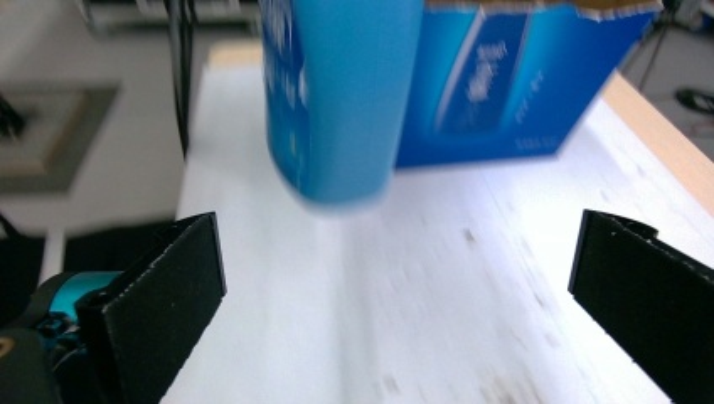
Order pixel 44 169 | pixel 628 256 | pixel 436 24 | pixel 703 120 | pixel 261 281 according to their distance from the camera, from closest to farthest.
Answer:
pixel 628 256 < pixel 436 24 < pixel 261 281 < pixel 44 169 < pixel 703 120

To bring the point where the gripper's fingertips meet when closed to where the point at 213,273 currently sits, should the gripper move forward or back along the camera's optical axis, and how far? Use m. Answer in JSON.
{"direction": "back", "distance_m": 0.021}

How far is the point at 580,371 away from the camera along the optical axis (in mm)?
260

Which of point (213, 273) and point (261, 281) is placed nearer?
point (213, 273)

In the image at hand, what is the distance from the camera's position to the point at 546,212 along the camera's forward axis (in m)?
0.348

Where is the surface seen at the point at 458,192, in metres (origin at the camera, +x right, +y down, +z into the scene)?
(0.101, -0.008, 0.360)

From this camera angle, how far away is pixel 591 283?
90 mm

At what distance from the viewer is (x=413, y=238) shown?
1.070 feet

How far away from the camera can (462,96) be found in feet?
1.002

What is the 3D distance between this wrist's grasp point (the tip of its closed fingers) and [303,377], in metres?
0.187

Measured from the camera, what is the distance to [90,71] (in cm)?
163.4

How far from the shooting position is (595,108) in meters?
0.450

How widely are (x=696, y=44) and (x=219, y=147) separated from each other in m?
2.675

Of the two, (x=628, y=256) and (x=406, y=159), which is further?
(x=406, y=159)

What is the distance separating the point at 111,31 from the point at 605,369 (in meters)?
2.354

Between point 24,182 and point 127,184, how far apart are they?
343 millimetres

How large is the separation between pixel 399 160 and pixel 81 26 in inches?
89.36

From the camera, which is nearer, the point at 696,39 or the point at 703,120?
the point at 703,120

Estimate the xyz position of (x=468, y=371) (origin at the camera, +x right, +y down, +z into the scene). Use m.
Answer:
(0.080, 0.120, 0.258)

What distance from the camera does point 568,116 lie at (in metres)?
0.342

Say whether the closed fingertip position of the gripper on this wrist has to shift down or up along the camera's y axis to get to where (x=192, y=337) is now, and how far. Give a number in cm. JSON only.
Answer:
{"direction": "down", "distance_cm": 2.4}

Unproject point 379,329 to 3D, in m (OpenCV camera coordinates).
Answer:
(0.017, 0.096, 0.275)

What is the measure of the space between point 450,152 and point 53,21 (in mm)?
2440

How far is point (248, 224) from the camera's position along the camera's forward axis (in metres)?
0.330

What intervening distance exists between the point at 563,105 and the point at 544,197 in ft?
0.292

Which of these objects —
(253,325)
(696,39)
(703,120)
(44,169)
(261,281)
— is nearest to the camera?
(253,325)

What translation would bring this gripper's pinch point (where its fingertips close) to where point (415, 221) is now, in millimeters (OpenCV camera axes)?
(45, 12, 225)
